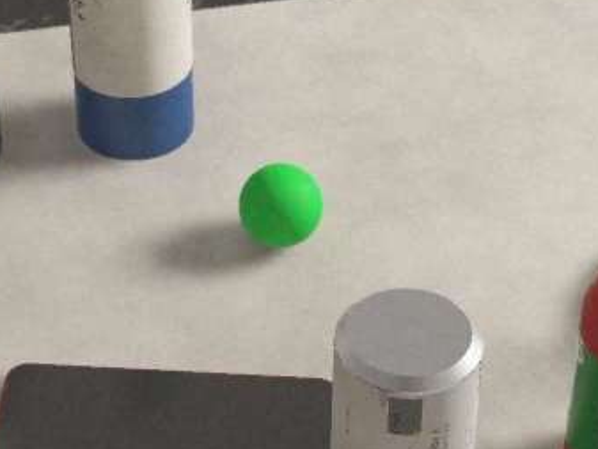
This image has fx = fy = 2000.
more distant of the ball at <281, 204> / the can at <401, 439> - the ball
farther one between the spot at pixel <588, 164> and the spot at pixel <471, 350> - the spot at pixel <588, 164>
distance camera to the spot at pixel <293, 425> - 0.854 m
